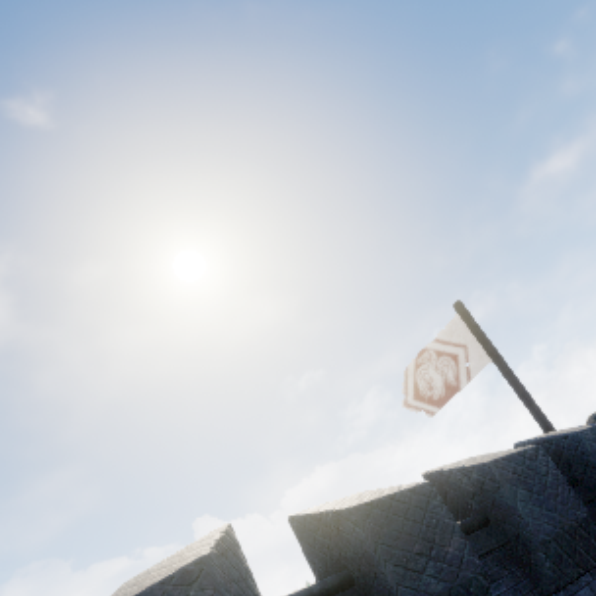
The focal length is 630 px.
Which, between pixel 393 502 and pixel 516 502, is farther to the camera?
pixel 516 502

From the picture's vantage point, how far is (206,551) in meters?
5.78

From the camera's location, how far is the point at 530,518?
7.92 metres

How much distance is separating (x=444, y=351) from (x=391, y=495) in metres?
8.02

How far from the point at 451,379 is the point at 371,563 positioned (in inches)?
336

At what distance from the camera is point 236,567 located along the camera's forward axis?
6212mm

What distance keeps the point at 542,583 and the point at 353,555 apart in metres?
2.83

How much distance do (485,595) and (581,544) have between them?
2.22m

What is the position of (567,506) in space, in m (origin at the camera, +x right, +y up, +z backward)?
(3.83, -3.03, -8.43)

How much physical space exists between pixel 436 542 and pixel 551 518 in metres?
2.19

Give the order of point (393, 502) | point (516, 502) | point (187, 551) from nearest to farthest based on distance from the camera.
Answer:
point (187, 551), point (393, 502), point (516, 502)

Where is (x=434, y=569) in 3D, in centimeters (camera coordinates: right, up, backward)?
(152, -306, -667)

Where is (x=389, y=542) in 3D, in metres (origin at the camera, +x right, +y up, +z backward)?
(1.02, -2.74, -6.67)

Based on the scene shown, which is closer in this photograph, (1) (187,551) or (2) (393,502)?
(1) (187,551)

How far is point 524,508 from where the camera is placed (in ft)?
26.3

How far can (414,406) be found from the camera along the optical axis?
15.4 metres

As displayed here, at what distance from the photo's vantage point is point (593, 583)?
8341 millimetres

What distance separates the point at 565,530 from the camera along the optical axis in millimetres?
8112

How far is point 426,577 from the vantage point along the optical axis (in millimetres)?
6549

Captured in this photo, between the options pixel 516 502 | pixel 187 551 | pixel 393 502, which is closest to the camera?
pixel 187 551

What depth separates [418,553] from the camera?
6.73m

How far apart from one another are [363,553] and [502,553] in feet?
8.13
